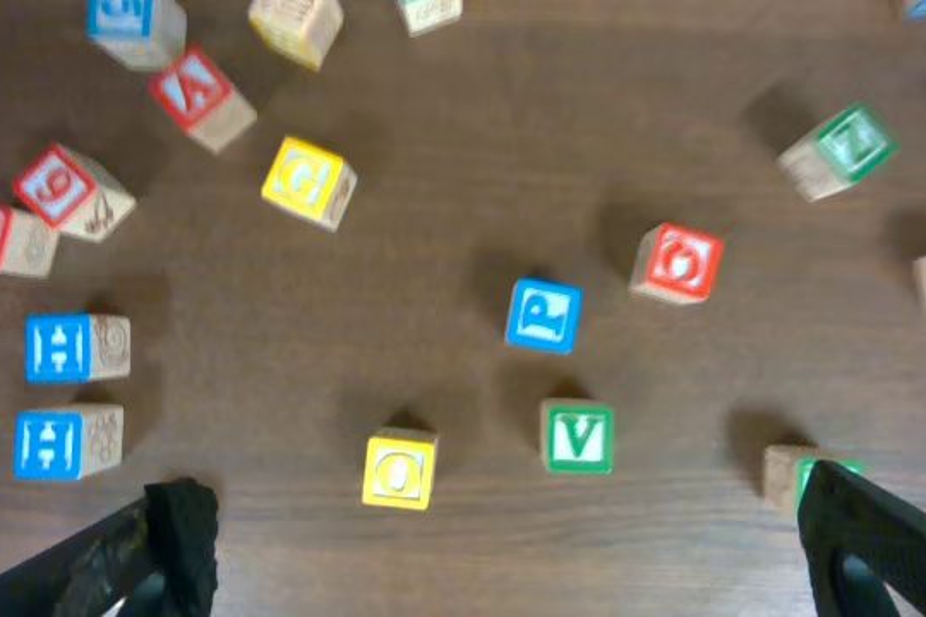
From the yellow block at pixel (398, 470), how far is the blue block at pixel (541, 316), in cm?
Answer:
9.7
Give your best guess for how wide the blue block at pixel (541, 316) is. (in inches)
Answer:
1.3
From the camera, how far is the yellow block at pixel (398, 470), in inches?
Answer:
10.1
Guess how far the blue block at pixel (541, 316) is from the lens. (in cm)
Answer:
26.0
